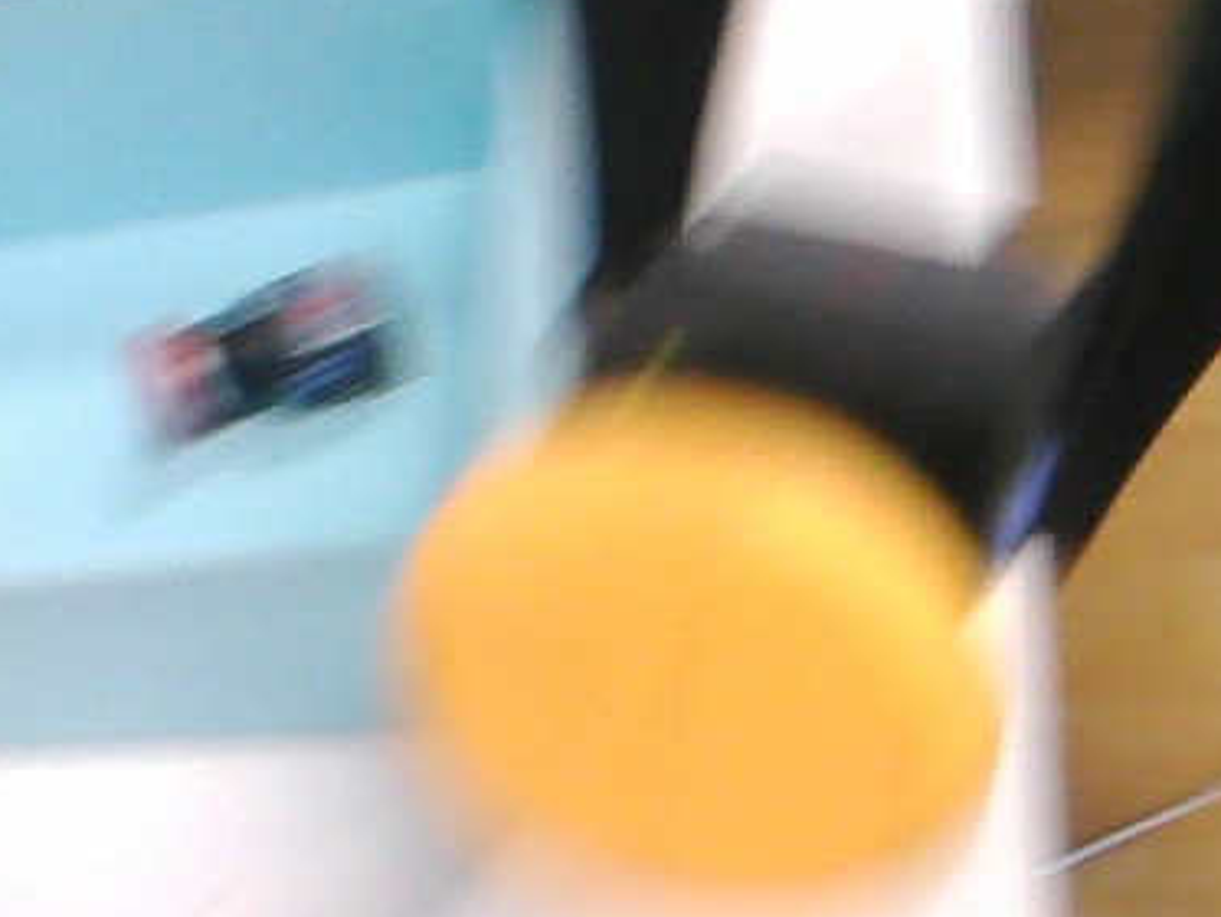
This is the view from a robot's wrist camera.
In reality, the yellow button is 3.5cm wide.
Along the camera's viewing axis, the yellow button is 9.4cm out.
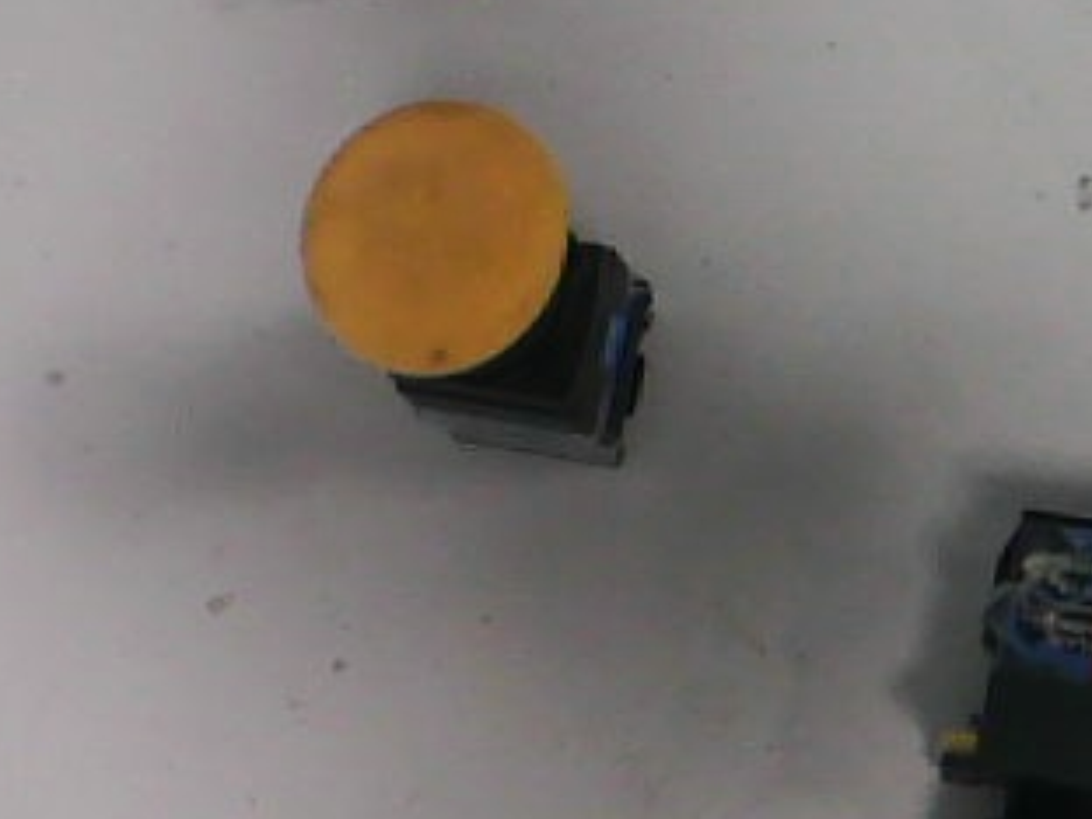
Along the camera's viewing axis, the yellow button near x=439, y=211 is 23.0cm out.
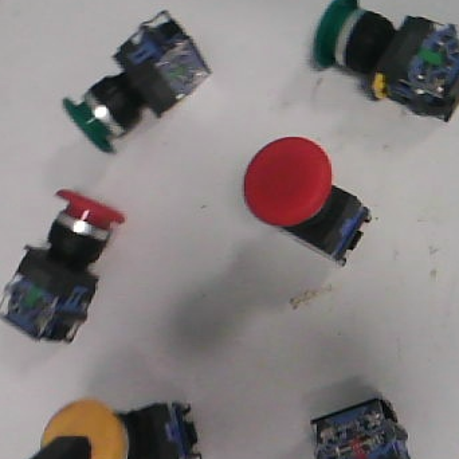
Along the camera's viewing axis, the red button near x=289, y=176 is 26.7cm out.
